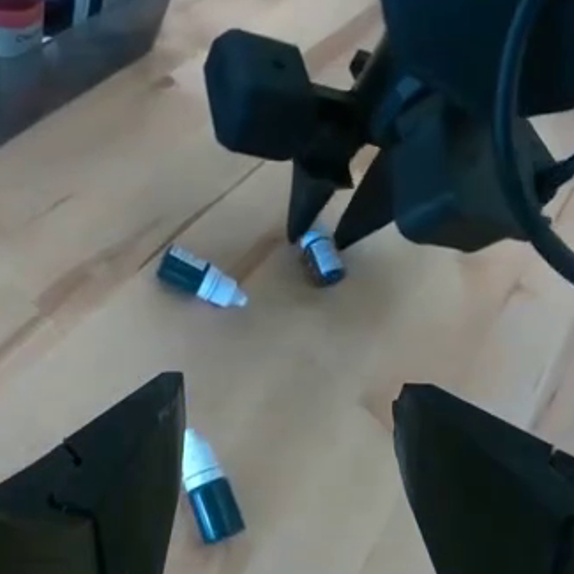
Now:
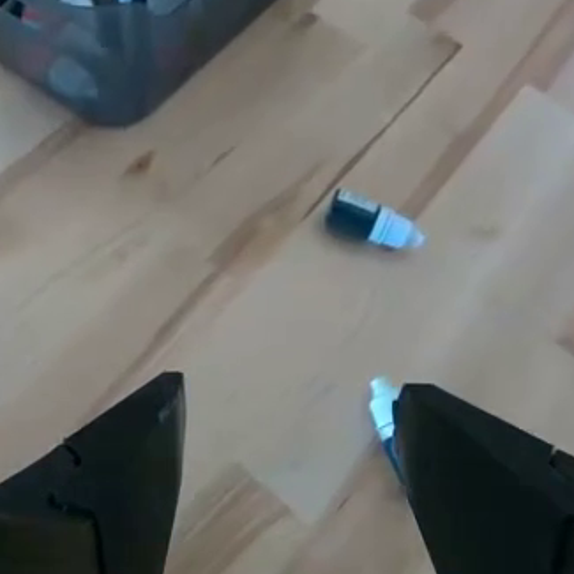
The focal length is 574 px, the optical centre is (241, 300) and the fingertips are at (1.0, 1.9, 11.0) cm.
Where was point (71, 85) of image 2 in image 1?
out of view
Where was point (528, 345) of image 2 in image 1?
[334, 404]
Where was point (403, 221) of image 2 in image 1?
[229, 282]
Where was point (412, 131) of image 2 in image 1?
[248, 201]
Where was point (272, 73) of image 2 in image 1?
[124, 128]
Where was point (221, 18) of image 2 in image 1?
[77, 70]
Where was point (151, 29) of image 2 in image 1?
[0, 71]
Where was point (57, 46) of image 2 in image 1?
out of view
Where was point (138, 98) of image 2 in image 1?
out of view
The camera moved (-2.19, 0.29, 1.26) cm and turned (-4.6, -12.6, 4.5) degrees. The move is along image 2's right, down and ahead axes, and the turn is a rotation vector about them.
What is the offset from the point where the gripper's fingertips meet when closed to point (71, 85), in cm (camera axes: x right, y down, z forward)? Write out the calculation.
Match in image 1: out of view, so can't triangulate
Estimated depth ≈ 28.8 cm
Right of the camera = (x - centre x) * depth / focal length = (71 - 241) * 28.8 / 574 = -8.5 cm
Down from the camera = (y - centre y) * depth / focal length = (85 - 300) * 28.8 / 574 = -10.8 cm
From the fingertips = (right, down, depth) - fingertips = (-8.5, -10.8, 28.8) - (1.0, 1.9, 11.0) = (-9.5, -12.7, 17.8) cm
Between the fingers? no
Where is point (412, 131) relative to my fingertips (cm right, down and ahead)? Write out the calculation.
Match in image 1: (248, 201)
Lens distortion: small
Corrected for the turn = (248, 201) rotated by (4.6, 12.6, -4.5) degrees = (368, 144)
Parallax in x = 368 - 412 = -44 px
Pixels from centre = 368 - 241 = 127 px
Depth = (focal length * move right - pixels from centre * move ahead) / parallax = (574 * (-2.19) - 127 * 1.26) / (-44) = (-1257.06 - 160.02) / (-44) = -1417.08 / (-44) = 32.2 cm
Right of the camera = (x - centre x) * depth / focal length = (412 - 241) * 32.2 / 574 = 9.6 cm
Down from the camera = (y - centre y) * depth / focal length = (131 - 300) * 32.2 / 574 = -9.5 cm
From the fingertips = (right, down, depth) - fingertips = (9.6, -9.5, 32.2) - (1.0, 1.9, 11.0) = (8.6, -11.4, 21.2) cm
Between the fingers? no
